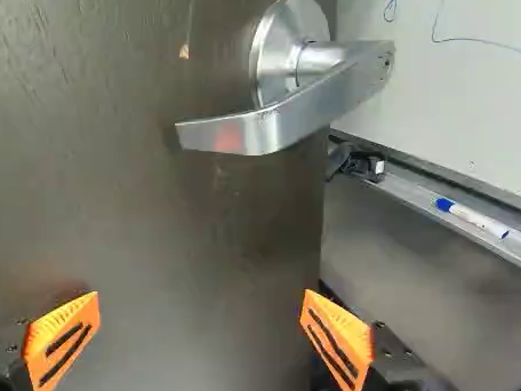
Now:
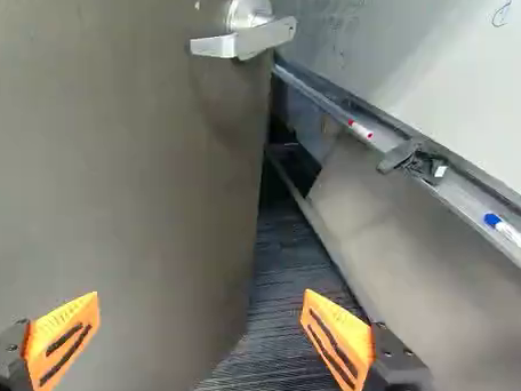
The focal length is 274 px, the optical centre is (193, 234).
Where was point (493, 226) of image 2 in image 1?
[447, 211]
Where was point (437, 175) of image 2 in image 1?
[377, 172]
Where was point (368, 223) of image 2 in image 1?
[331, 225]
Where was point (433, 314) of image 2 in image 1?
[419, 304]
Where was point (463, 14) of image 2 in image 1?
[356, 17]
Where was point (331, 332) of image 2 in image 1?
on the gripper
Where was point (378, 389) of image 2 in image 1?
on the gripper
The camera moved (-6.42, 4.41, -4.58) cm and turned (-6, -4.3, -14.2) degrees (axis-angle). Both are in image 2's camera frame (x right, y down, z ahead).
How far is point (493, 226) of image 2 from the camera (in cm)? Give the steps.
Same point in image 1: (447, 211)
Lens distortion: too large to triangulate
Depth ≈ 51.3 cm
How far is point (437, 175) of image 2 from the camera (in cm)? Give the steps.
Same point in image 1: (377, 172)
Lens distortion: small
Without the rotation = (377, 172) rotated by (6, 4.3, 14.2) degrees = (427, 191)
Parallax in y = 191 − 175 = 16 px
Pixels from centre = 191 − 234 = -43 px
Depth = (focal length × move down − pixels from centre × move ahead) ÷ parallax = (274 × 4.41 − (-43) × (-4.58)) ÷ 16 = (1208.34 − 196.94) ÷ 16 = 1011.4 ÷ 16 = 63.2 cm
